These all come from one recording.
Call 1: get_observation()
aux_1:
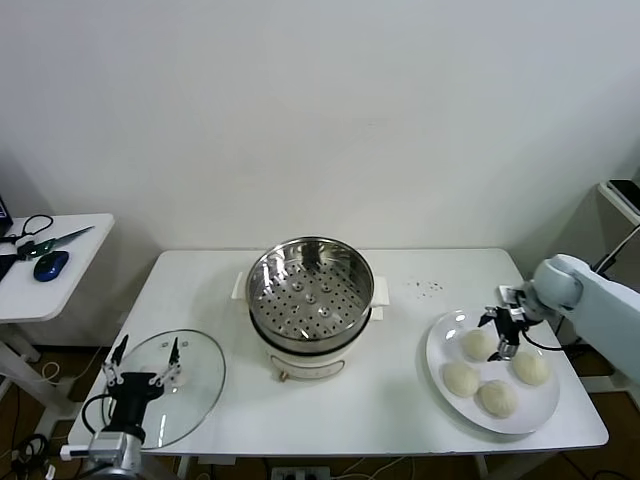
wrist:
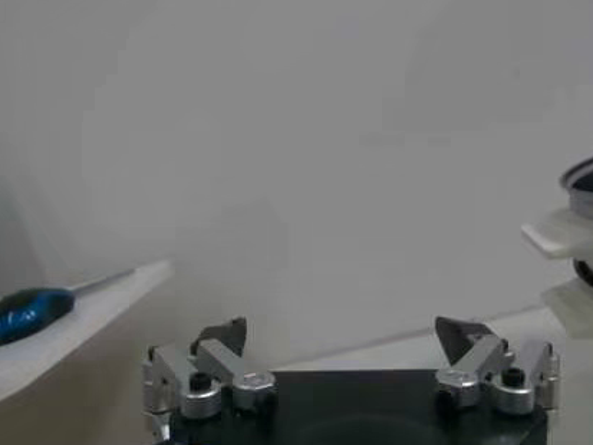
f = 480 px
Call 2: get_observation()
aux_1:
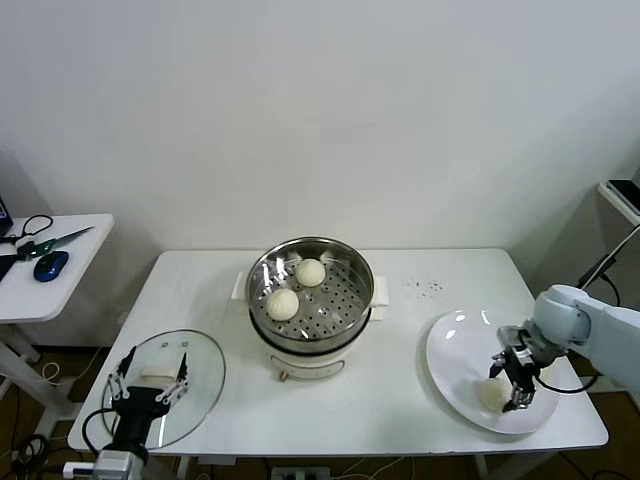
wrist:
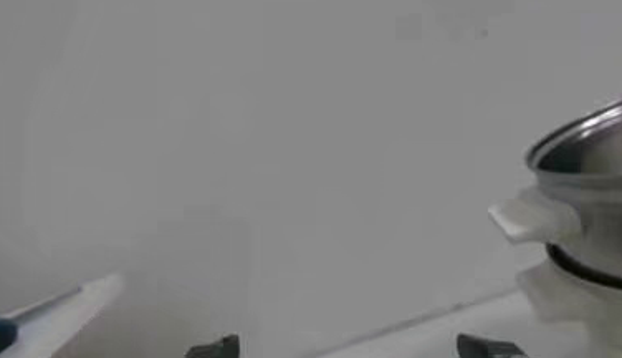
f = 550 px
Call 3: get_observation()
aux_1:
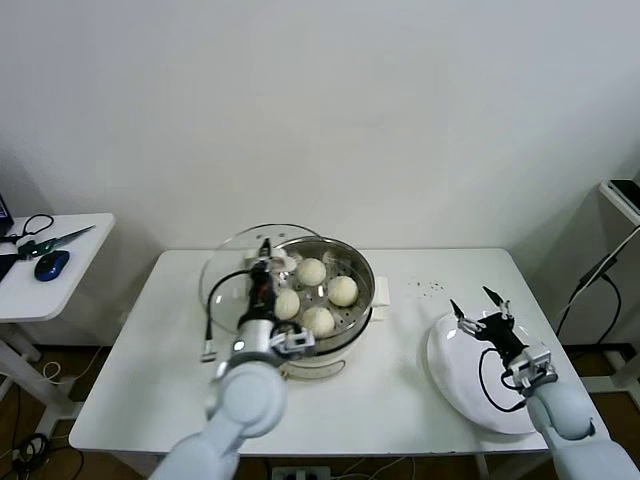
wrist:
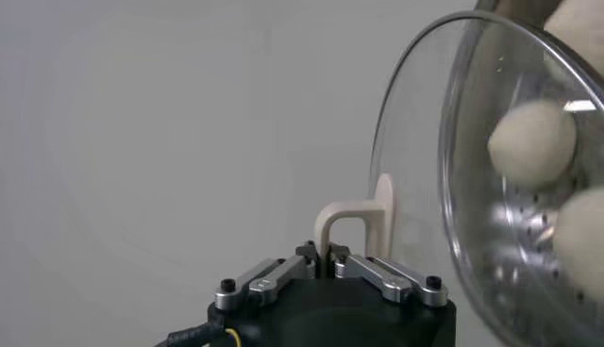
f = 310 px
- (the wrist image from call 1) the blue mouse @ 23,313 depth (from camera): 428 mm
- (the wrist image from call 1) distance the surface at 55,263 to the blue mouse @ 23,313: 349 mm
